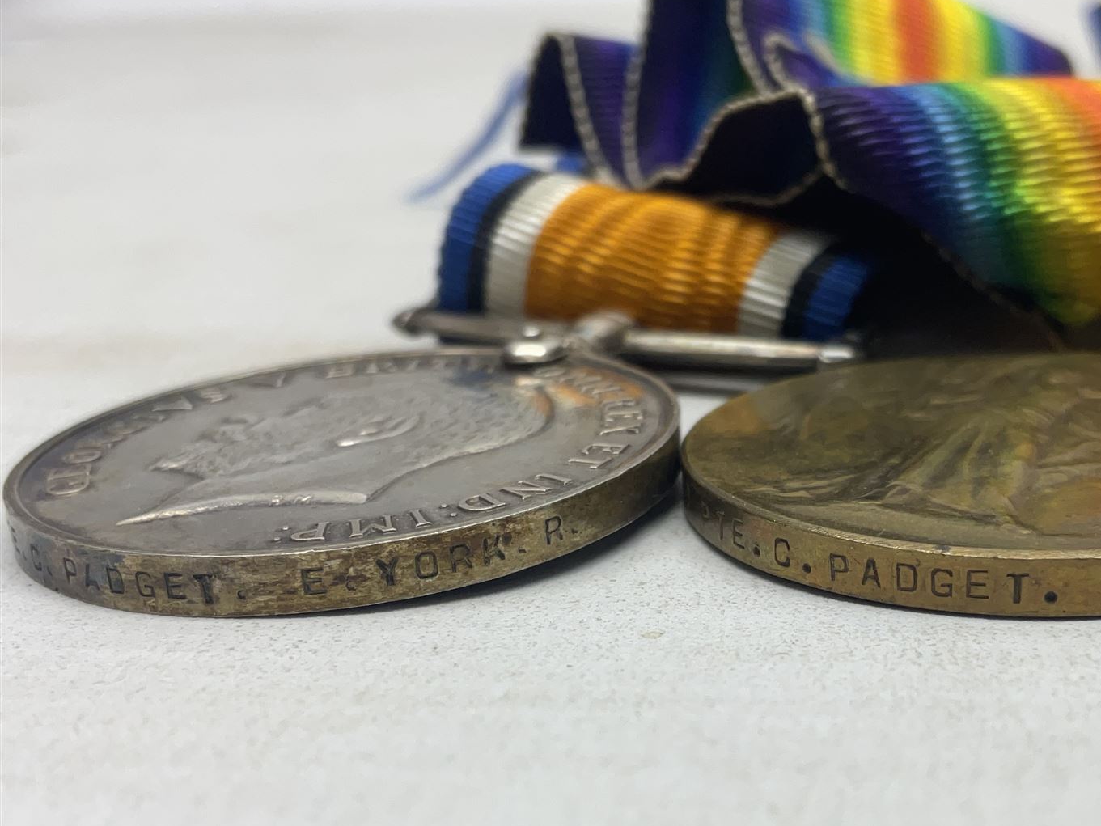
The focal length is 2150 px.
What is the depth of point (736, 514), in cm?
11.3
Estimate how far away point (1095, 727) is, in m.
0.099
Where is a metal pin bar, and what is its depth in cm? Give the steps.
Location: (626, 344)
Opposite edges: (395, 322), (862, 357)
Apparent size = √((862 - 395)² + (357 - 322)²) = 468 px
True size ≈ 3.1 cm
Distance from the camera = focal length · true size / apparent size = 2150 · 3.1 / 468 = 14.2 cm
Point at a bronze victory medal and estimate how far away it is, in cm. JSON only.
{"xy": [1033, 482], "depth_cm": 11.2}
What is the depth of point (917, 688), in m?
0.102
